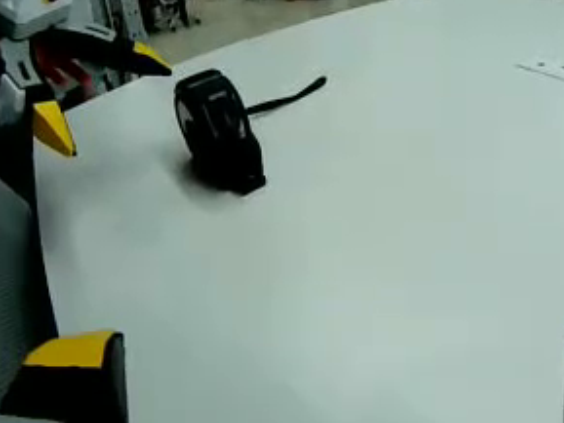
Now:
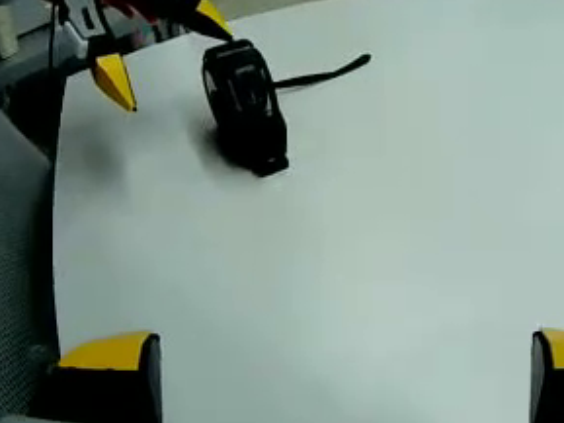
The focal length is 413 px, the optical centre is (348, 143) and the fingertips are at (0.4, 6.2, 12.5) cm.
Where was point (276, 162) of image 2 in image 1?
[255, 179]
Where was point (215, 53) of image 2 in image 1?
[186, 84]
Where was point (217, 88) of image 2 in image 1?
[192, 117]
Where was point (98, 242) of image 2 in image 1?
[92, 275]
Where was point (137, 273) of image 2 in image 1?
[136, 298]
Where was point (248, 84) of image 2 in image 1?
[222, 109]
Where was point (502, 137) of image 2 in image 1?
[462, 136]
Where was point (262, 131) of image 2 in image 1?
[237, 154]
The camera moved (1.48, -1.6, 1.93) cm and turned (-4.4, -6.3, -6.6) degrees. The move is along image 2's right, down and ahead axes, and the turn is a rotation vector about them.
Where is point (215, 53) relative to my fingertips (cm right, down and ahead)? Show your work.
Match in image 1: (186, 84)
Lens distortion: too large to triangulate
Depth ≈ 31.3 cm
Right of the camera ≈ -10.6 cm
Down from the camera ≈ -7.2 cm
Offset = (right, down, depth) - fingertips = (-10.6, -7.2, 31.3) - (0.4, 6.2, 12.5) = (-11.0, -13.4, 18.8) cm
Would the fingertips close on that exact spot? no
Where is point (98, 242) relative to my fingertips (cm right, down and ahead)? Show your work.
Match in image 1: (92, 275)
Lens distortion: too large to triangulate
Depth ≈ 25.6 cm
Right of the camera ≈ -18.3 cm
Down from the camera ≈ 7.3 cm
Offset = (right, down, depth) - fingertips = (-18.3, 7.3, 25.6) - (0.4, 6.2, 12.5) = (-18.7, 1.1, 13.1) cm
Would the fingertips close on that exact spot? no
